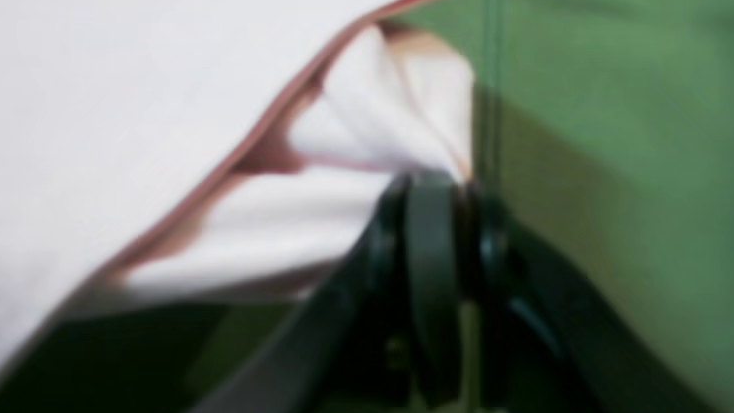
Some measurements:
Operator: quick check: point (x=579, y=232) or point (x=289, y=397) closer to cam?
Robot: point (x=289, y=397)
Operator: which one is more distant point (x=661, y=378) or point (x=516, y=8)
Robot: point (x=516, y=8)
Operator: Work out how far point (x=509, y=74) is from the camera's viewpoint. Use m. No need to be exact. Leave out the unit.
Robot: 0.21
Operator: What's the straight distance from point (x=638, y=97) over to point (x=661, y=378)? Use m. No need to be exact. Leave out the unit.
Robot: 0.18
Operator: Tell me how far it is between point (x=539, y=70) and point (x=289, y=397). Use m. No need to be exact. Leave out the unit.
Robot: 0.18
